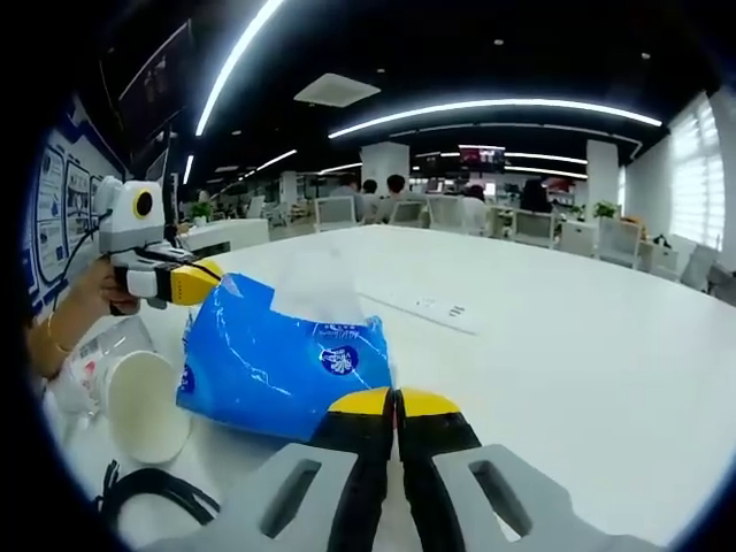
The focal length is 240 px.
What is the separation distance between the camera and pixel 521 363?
7.47 inches

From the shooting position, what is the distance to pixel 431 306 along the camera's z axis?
0.310 m

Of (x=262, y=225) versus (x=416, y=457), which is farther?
(x=262, y=225)

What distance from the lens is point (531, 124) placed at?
3.396 m

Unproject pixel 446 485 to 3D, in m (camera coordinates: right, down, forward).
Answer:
(0.014, 0.052, 0.044)

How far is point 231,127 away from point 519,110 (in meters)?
5.311

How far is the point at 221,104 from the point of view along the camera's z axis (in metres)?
2.331

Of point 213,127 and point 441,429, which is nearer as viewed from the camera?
point 441,429

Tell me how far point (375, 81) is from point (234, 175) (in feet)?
12.832

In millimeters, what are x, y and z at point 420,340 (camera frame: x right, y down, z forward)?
(30, 61, 237)

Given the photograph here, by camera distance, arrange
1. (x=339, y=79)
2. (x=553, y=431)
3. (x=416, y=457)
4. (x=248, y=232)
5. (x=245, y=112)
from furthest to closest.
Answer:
(x=245, y=112) > (x=339, y=79) > (x=248, y=232) > (x=553, y=431) > (x=416, y=457)

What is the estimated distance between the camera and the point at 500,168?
104.89 inches

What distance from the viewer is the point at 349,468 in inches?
1.94

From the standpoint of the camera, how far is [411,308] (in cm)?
30.4

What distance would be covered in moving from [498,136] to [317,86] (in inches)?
143.92

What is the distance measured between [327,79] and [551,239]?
327.5 cm

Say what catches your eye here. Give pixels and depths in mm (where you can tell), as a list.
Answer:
- coiled black cable [148, 488]
- blue tissue pack [282, 362]
- white table [575, 345]: 202 mm
- paper cup [143, 403]
- white power strip [430, 309]: 302 mm

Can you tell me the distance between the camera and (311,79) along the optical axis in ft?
7.873
